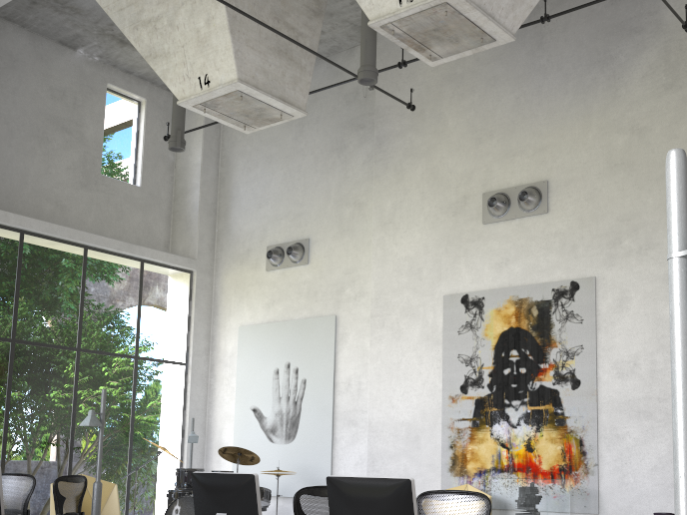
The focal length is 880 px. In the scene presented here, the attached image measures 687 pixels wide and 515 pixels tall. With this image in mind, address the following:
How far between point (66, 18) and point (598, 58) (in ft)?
28.5

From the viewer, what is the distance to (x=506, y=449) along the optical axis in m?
11.5

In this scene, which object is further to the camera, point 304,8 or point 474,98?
point 474,98

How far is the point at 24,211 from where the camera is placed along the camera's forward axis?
48.9ft

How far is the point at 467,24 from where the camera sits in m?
9.33

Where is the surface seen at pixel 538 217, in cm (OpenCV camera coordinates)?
(267, -55, 1198)

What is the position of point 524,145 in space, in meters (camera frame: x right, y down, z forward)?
(2.54, -1.56, 12.37)

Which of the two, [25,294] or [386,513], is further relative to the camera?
[25,294]

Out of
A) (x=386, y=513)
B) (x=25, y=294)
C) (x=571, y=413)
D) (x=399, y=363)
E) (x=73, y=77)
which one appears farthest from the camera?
(x=25, y=294)

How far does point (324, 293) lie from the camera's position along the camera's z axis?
14905 mm

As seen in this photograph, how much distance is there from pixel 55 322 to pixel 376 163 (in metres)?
25.0

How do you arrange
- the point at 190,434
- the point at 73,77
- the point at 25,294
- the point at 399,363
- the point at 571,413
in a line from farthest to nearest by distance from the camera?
1. the point at 25,294
2. the point at 73,77
3. the point at 190,434
4. the point at 399,363
5. the point at 571,413

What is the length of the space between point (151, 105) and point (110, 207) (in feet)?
7.64

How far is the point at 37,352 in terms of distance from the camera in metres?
31.1

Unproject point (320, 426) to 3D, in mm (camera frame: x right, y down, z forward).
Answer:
(-389, 2796, 14326)

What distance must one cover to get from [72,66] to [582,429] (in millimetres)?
10891

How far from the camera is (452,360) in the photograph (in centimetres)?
1238

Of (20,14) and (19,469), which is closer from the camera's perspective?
(20,14)

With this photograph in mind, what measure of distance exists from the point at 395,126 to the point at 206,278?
4.98m

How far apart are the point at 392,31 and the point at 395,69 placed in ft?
15.7

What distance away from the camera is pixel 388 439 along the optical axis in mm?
12848

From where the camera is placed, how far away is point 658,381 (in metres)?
10.4

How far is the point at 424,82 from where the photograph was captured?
13.8 m
